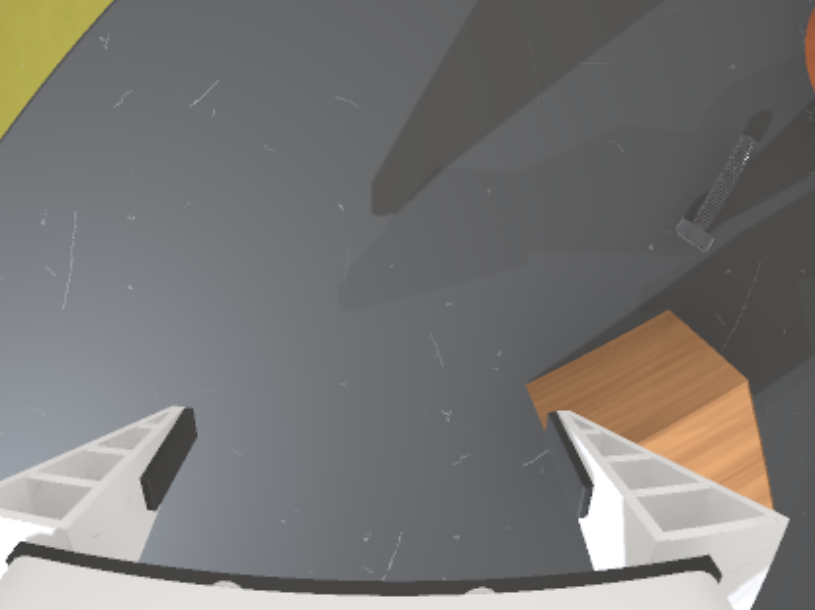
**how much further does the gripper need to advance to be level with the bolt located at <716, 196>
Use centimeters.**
3.5 centimeters

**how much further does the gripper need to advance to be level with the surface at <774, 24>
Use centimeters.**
4.1 centimeters

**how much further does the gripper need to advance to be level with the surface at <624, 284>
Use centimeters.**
4.4 centimeters

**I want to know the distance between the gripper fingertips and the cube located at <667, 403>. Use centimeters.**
7.4 centimeters

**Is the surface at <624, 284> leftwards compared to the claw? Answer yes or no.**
No

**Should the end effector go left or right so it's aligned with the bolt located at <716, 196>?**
Right

